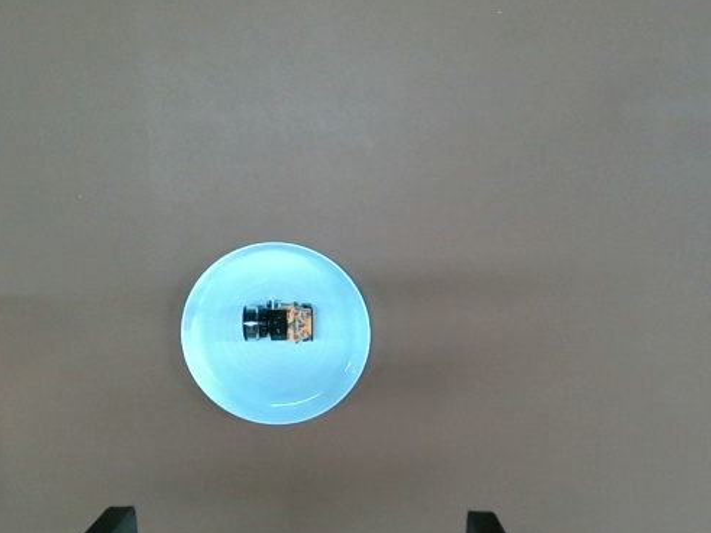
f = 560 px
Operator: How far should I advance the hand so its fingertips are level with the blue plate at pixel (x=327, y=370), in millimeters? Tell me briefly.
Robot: I'd say 410 mm.
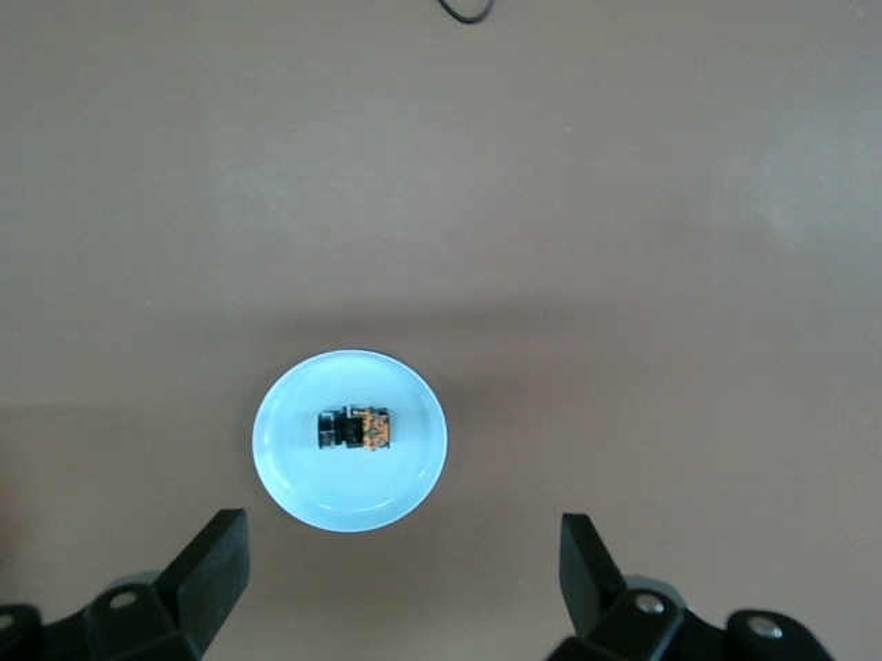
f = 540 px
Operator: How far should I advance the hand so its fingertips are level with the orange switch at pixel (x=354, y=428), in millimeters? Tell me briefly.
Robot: I'd say 332 mm.
